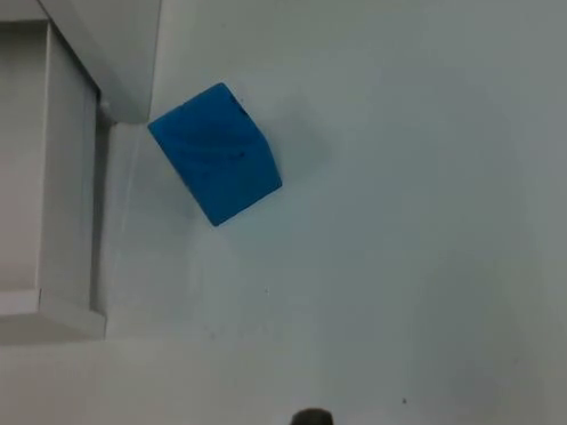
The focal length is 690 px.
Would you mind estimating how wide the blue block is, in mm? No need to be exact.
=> 49 mm
